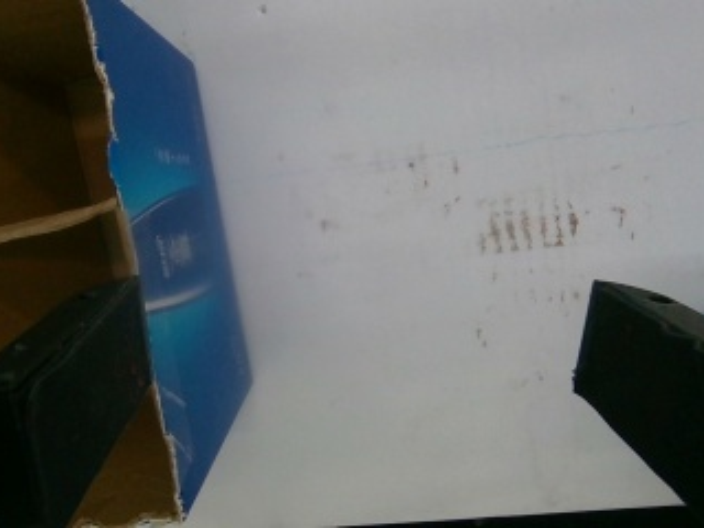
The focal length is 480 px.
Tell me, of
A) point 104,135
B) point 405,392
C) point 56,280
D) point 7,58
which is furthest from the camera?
point 405,392

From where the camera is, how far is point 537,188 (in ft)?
1.159

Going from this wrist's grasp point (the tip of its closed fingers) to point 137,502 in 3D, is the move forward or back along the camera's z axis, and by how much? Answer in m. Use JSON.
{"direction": "forward", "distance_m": 0.115}

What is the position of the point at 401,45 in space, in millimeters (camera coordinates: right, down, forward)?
(33, -151, 333)

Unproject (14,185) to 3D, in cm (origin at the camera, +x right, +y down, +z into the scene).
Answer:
(-19.7, -4.6, 26.2)

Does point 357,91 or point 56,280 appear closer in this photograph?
point 56,280

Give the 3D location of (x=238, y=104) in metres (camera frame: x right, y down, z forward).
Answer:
(-0.082, -0.115, 0.338)

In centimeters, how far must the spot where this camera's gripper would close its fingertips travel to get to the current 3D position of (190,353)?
16.4

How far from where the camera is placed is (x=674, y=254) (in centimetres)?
36.4

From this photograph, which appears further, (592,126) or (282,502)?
(282,502)

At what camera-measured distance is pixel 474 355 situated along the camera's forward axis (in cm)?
37.6

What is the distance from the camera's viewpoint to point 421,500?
0.400 metres

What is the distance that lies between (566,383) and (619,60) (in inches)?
9.28

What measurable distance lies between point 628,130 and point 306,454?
34.1 cm

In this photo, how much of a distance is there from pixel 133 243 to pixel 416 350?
242mm

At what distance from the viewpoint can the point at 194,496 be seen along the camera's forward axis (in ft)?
0.748

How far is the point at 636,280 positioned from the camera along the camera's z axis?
0.368 meters

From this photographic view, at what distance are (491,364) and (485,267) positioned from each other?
0.077m

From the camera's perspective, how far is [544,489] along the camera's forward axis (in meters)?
0.400

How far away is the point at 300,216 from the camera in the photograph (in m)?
0.354

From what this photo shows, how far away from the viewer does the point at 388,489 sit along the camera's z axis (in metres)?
0.397

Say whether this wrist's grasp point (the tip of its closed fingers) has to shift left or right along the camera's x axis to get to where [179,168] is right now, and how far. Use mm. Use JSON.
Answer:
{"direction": "left", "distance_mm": 98}

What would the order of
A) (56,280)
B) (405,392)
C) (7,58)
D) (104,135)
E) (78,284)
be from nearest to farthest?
1. (7,58)
2. (56,280)
3. (78,284)
4. (104,135)
5. (405,392)

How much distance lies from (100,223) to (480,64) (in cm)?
29.8

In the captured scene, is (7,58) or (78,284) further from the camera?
(78,284)

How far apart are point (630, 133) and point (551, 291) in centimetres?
12.2

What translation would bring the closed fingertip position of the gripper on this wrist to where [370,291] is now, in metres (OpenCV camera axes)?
(0.013, 0.013, 0.251)
